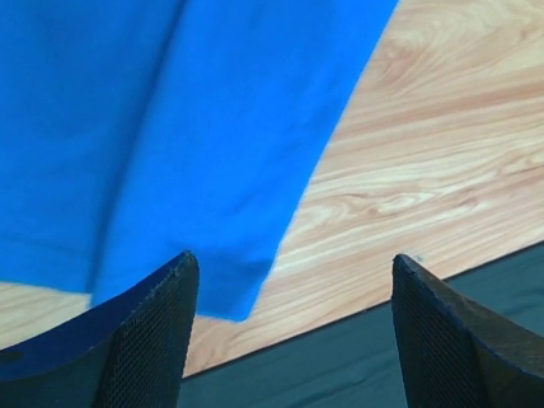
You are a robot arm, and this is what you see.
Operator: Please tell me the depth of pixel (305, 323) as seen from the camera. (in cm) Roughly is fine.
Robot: Pixel (305, 323) is at a depth of 31 cm.
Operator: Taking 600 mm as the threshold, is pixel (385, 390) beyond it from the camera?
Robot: No
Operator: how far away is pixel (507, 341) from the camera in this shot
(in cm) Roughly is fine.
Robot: From where the picture was taken, pixel (507, 341) is about 8 cm away.
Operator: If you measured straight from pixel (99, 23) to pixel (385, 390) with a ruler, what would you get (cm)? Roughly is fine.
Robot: The actual distance between pixel (99, 23) and pixel (385, 390) is close to 31 cm.
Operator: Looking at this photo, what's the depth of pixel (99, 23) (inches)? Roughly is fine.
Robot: Pixel (99, 23) sits 7 in from the camera.
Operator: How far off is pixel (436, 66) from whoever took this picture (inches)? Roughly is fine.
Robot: Pixel (436, 66) has a depth from the camera of 10 in.
